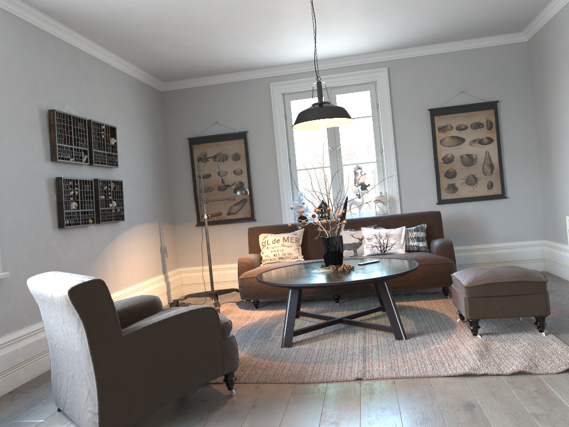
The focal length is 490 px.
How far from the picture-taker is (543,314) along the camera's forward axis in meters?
3.26

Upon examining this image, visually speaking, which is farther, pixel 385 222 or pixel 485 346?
pixel 385 222

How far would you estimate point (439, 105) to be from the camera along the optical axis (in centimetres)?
584

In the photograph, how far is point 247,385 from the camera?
9.60ft

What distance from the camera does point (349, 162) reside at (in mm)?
6063

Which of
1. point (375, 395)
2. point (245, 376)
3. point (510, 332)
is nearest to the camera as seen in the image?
point (375, 395)

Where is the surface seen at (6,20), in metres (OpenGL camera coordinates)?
(-2.03, 1.38, -3.59)

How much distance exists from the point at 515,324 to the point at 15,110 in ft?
13.1

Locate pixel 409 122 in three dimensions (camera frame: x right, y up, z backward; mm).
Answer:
(1492, 1055, -5895)

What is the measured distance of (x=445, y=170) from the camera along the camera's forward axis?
5805 mm

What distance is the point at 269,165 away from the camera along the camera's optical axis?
618 cm

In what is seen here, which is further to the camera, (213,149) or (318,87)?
(213,149)

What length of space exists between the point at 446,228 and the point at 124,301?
4.05 metres

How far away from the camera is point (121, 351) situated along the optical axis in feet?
7.62

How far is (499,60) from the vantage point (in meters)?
5.72

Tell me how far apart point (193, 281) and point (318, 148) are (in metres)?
2.32

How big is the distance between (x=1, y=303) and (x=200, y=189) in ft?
10.6

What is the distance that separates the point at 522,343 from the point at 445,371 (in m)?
0.69

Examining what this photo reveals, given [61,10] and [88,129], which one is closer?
[61,10]

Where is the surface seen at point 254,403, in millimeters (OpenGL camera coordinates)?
(-163, -1039, -2653)

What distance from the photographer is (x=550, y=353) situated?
295 centimetres

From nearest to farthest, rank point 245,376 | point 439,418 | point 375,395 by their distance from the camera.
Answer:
point 439,418
point 375,395
point 245,376

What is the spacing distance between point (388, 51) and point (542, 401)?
4464 mm
